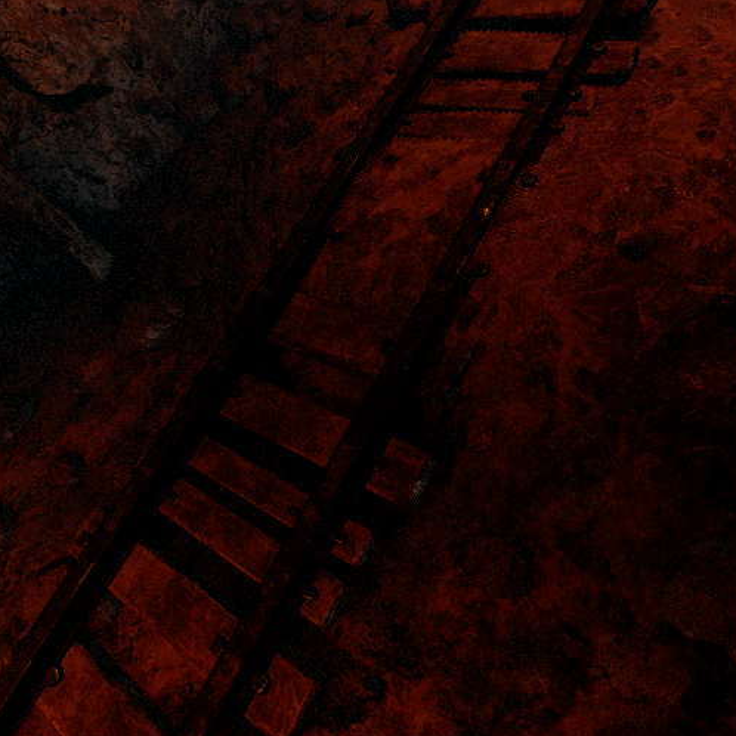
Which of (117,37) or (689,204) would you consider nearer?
(689,204)

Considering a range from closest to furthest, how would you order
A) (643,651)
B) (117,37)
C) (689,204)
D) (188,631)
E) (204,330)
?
1. (643,651)
2. (188,631)
3. (689,204)
4. (204,330)
5. (117,37)

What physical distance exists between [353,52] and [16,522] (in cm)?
321

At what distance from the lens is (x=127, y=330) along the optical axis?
2.41m

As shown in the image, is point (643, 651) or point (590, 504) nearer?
point (643, 651)

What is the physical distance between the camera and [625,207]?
1782mm

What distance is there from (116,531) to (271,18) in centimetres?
379

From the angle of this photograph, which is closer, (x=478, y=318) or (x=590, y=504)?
(x=590, y=504)

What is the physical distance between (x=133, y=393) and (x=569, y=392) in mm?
2082

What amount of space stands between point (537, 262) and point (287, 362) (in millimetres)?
1103

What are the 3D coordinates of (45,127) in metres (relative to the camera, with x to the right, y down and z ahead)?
(-1.96, -1.44, 2.88)

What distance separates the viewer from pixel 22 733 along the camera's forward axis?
1.57 m

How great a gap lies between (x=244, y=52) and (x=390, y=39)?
1.48 meters

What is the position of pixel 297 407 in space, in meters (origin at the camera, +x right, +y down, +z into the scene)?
(-0.27, 0.15, 1.81)

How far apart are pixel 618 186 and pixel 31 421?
3014 millimetres

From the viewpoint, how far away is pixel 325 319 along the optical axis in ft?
6.45

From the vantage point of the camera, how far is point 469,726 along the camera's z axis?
4.29 feet

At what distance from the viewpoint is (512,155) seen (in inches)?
76.7

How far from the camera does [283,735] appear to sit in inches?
50.8

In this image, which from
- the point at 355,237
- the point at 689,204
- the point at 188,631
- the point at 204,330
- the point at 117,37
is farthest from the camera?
the point at 117,37

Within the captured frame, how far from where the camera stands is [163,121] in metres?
3.34

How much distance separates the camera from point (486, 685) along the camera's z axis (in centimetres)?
135

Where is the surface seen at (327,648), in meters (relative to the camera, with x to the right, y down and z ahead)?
(-0.14, 0.94, 1.52)
